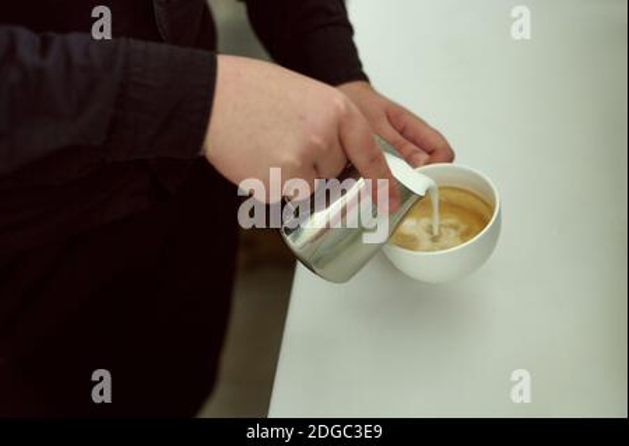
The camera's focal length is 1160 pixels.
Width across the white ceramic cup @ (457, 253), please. 0.089m.
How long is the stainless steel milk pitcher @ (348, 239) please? 0.103m.
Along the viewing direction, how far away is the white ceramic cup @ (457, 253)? 0.844m.
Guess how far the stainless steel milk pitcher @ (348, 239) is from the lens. 0.823m.
